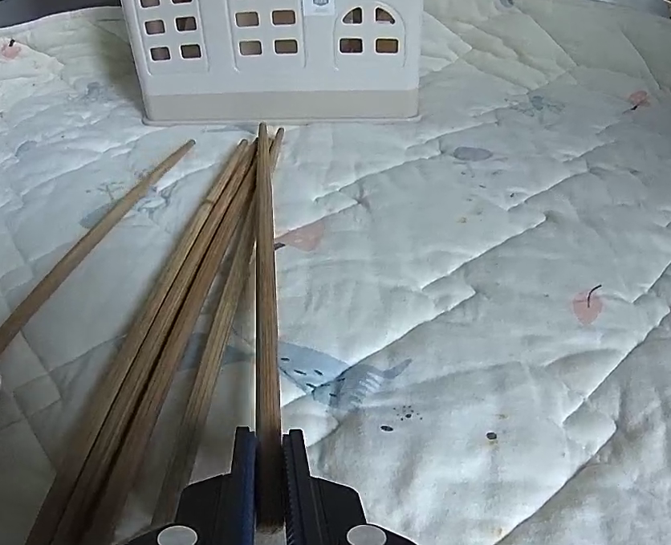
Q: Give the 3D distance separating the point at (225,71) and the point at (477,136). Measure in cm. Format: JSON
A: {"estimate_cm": 16.5}
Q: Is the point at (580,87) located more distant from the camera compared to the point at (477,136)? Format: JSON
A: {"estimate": true}
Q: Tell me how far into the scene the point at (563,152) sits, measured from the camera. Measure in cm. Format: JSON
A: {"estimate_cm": 29.2}
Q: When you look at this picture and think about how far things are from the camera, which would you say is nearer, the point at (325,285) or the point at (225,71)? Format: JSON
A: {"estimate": "point at (325,285)"}
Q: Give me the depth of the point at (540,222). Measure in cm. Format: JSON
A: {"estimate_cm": 22.8}
